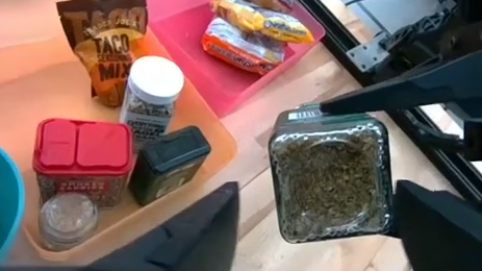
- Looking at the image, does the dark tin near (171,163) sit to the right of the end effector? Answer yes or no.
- No
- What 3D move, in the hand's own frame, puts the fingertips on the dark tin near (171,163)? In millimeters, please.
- Left by 108 mm, then down by 63 mm, then forward by 162 mm
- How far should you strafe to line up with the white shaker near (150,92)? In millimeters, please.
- Left by 124 mm
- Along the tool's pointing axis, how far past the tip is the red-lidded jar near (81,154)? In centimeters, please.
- 13.5 cm
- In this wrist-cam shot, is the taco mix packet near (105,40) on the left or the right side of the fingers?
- Left
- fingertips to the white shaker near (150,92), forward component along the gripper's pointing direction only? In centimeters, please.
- 17.8 cm
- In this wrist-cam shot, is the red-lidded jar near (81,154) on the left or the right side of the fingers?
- Left
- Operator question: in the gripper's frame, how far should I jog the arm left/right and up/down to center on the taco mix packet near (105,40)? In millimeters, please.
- Left by 184 mm, then up by 32 mm
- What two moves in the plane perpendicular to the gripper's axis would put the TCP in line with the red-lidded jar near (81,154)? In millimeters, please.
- Left by 165 mm, then down by 44 mm
